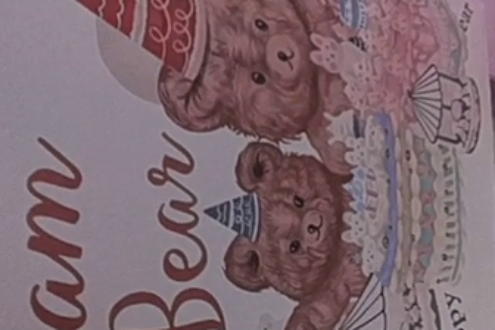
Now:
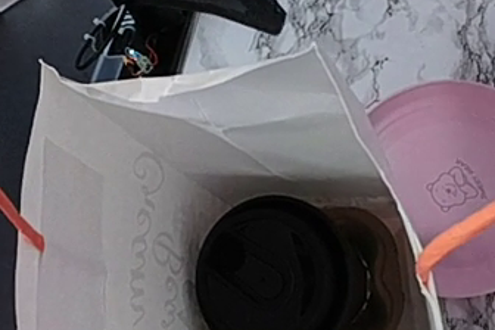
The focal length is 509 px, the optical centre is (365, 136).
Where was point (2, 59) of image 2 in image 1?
out of view
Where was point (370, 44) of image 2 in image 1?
out of view
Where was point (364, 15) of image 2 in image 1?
out of view
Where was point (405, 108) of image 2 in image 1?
out of view
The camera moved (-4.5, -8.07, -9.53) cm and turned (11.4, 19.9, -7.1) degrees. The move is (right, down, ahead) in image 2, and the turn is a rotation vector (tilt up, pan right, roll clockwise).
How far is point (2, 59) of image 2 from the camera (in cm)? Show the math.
In image 1: out of view, so can't triangulate
Depth by eye ≈ 59.3 cm
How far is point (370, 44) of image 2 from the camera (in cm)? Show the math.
In image 1: out of view, so can't triangulate
Depth by eye ≈ 53.0 cm
